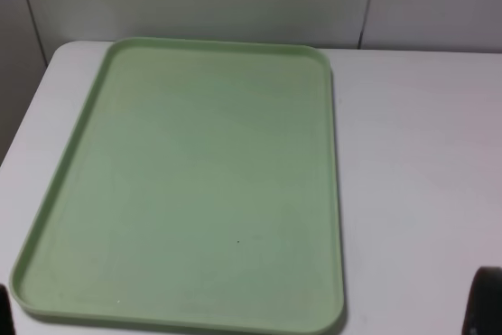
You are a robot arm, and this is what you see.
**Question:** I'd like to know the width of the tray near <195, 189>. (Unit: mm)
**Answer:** Maybe 269 mm.

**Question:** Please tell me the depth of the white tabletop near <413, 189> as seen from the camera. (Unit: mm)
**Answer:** That's 524 mm.

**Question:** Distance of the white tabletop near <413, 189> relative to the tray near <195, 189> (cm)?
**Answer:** roughly 21 cm

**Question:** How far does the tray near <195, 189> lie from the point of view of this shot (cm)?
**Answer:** I'd say 52 cm.

